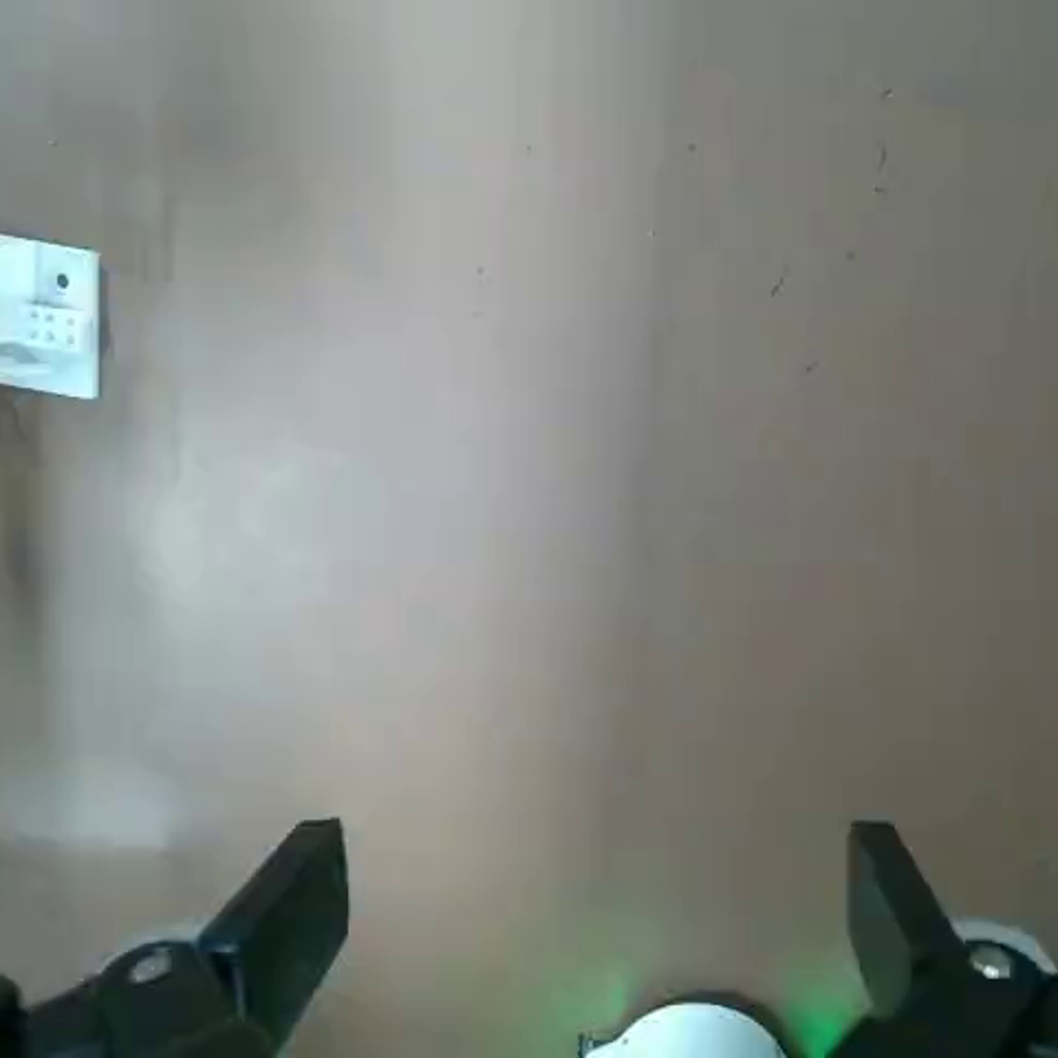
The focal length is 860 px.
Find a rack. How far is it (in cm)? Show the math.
Position in the image: (20, 311)
Opposite edges: (22, 239), (22, 389)
Size in the image = 389 - 239 = 150 px
Actual size ~ 9.9 cm
Depth = focal length * actual size / size in the image = 860 * 9.9 / 150 = 56.8 cm
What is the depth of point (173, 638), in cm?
62.3
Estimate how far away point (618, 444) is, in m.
0.572
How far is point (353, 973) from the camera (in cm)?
68.4
